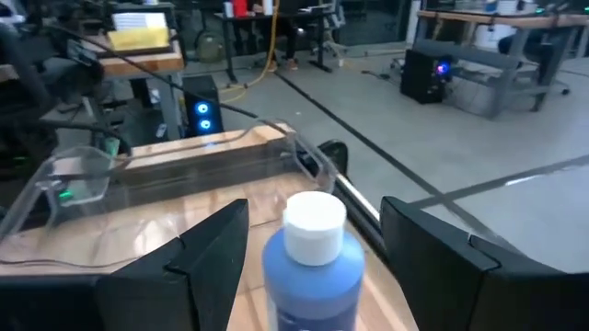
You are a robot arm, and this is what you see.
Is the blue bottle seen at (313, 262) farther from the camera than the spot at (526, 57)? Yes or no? No.
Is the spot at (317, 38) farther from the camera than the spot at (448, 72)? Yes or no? Yes.
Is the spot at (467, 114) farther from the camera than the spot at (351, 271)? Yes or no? Yes.
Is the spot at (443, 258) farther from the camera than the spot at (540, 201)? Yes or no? No.
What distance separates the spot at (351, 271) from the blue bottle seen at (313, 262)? 0.02 meters.
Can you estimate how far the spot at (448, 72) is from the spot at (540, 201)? 1.65 meters.
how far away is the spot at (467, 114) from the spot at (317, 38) 2.36 meters.
